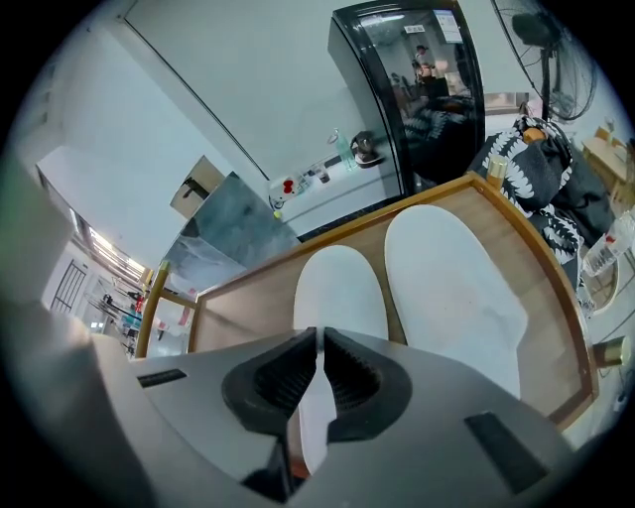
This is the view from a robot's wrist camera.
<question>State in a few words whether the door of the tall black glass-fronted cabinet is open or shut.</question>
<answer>shut</answer>
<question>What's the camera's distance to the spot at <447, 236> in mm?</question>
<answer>133 mm</answer>
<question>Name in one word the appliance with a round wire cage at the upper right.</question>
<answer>fan</answer>
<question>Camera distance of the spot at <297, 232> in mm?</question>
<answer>1255 mm</answer>
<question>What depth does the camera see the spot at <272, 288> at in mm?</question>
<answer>236 mm</answer>
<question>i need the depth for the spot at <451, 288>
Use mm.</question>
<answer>113 mm</answer>
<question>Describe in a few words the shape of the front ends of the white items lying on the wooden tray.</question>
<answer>rounded</answer>
